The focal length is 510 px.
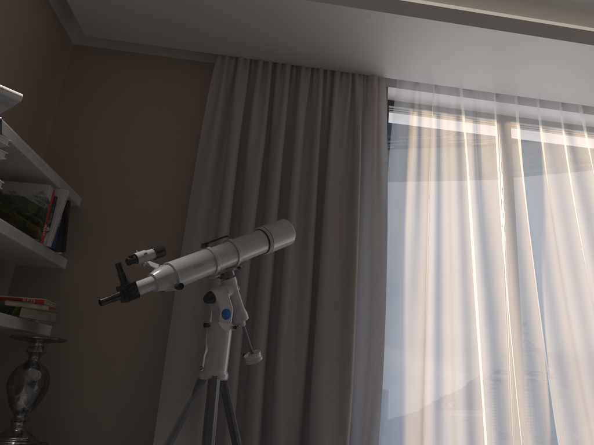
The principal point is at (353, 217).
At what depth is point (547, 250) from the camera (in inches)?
115

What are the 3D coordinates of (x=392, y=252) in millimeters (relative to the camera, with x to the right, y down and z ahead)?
(213, 189, 2762)

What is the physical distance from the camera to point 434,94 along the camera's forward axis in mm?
3166

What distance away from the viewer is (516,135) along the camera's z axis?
309cm

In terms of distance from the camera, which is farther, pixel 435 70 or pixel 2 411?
pixel 435 70

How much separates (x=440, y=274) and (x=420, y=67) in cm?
119

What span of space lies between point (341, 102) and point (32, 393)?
2.06 metres

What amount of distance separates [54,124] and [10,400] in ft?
4.69

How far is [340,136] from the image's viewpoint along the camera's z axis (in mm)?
2877

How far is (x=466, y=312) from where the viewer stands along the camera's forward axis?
8.88ft

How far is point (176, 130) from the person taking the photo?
2839mm

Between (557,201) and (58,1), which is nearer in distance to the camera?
(58,1)

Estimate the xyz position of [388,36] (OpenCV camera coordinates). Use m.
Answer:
(0.19, -0.96, 2.69)

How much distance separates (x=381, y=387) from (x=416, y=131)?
1479 millimetres

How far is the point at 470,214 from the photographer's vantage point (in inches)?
113

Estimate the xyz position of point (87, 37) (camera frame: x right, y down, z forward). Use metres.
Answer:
(-1.52, -1.03, 2.92)

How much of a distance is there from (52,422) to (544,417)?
2.36 metres

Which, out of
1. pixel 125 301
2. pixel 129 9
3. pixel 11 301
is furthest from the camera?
pixel 129 9

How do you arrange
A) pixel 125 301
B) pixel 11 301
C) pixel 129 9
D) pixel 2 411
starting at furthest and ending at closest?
pixel 129 9 > pixel 2 411 > pixel 11 301 > pixel 125 301

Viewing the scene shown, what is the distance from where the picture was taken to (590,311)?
9.29 feet

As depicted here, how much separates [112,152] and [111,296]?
55.3 inches

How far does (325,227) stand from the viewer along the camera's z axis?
2.63 meters

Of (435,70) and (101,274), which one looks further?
(435,70)
